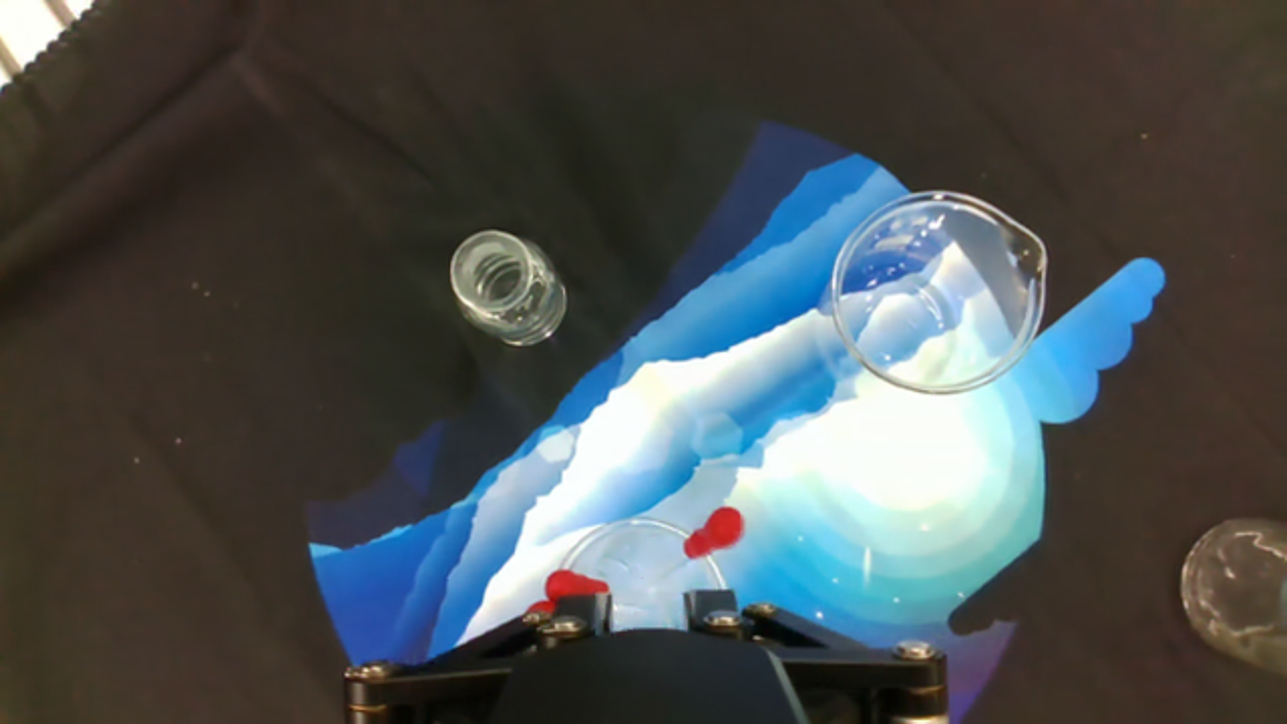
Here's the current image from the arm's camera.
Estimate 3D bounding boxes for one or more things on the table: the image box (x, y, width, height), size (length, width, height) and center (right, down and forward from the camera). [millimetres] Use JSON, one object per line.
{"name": "clear glass cup", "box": [450, 229, 117, 117], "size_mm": [45, 41, 75], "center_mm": [-58, -31, 428]}

